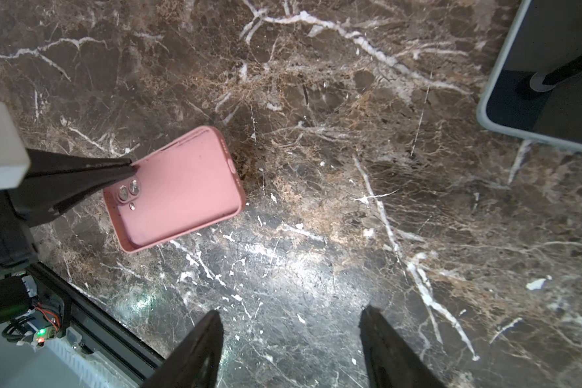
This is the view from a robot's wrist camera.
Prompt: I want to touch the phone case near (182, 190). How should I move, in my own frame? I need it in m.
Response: Left by 0.099 m / up by 0.000 m / forward by 0.121 m.

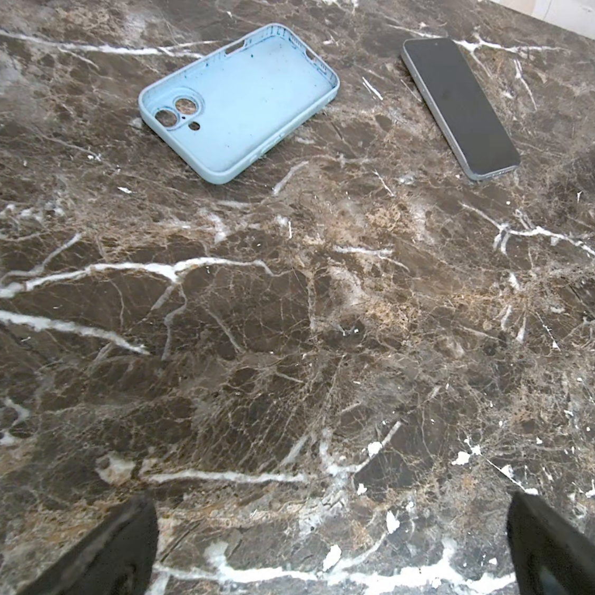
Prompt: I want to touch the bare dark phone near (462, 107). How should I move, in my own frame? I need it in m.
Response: Right by 0.128 m / up by 0.103 m / forward by 0.324 m.

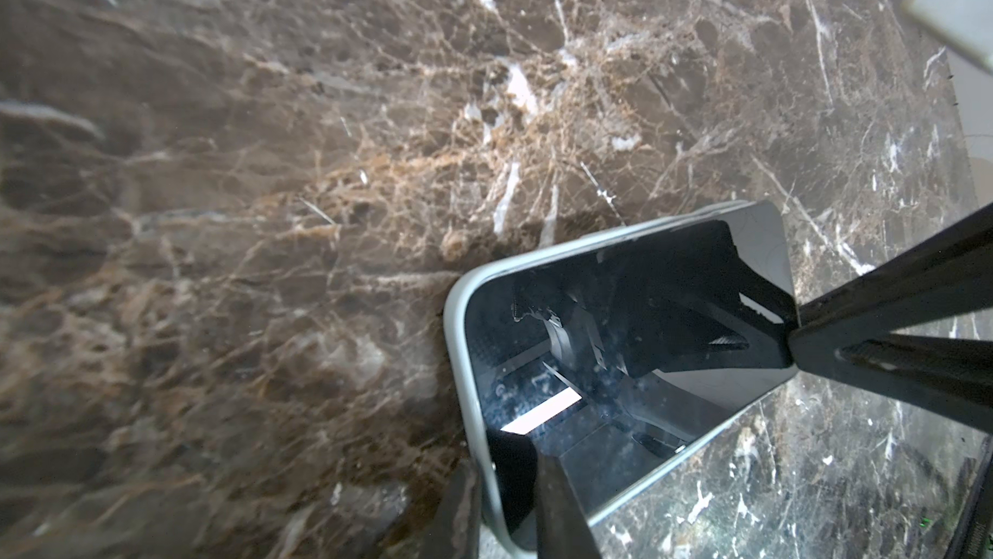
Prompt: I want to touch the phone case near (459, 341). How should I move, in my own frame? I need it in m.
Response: Left by 0.011 m / up by 0.033 m / forward by 0.012 m.

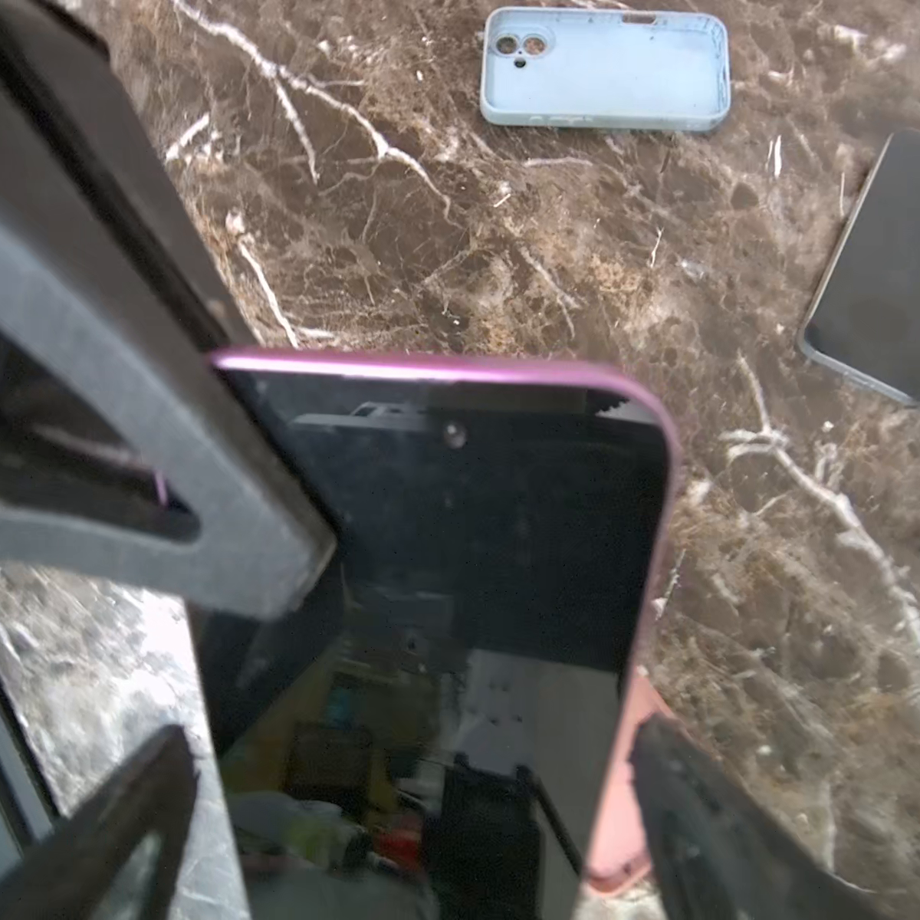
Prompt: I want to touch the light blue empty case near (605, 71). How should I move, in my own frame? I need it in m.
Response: Right by 0.123 m / up by 0.144 m / forward by 0.327 m.

